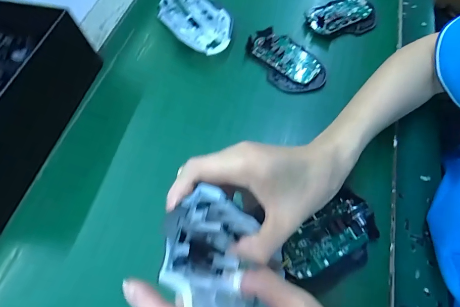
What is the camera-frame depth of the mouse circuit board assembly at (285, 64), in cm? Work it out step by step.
Edge pixels: (249, 36), (318, 89)
Physical size across the line of sight ≈ 11.7 cm
Size in pixels = sqrt((318 - 249)^2 + (89 - 36)^2) = 87 px
Focal length ≈ 310 px
Depth = focal length * physical size / size in pixels = 310 * 11.7 / 87 = 41.7 cm
